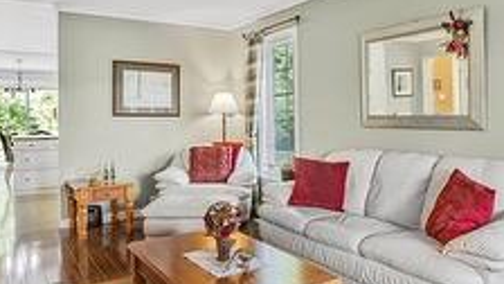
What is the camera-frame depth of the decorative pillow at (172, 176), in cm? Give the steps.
Opposite edges: (154, 178), (188, 174)
Real size parallel to the image plane: about 36.1 cm
Size in pixels = sqrt((188 - 154)^2 + (178 - 174)^2) = 34 px
Focal length: about 450 px
Depth = focal length * real size / size in pixels = 450 * 36.1 / 34 = 477.8 cm
